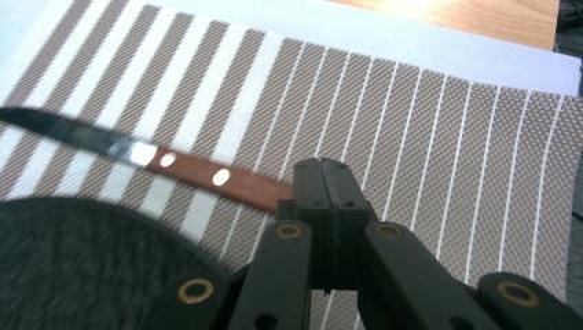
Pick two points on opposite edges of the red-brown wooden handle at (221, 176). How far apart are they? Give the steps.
True size ≈ 1.2 cm
Endpoints: (216, 193), (224, 167)
Size in the image = √((224 - 216)² + (193 - 167)²) = 27 px
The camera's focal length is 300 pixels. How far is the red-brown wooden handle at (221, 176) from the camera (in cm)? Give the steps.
Distance from the camera = focal length × true size / size in the image = 300 × 1.2 / 27 = 13.3 cm
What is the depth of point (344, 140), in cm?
15.1
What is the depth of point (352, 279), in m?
0.081
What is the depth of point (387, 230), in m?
0.073
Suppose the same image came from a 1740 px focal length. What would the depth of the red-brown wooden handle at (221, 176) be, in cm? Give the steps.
Distance from the camera = focal length × true size / size in the image = 1740 × 1.2 / 27 = 77.3 cm
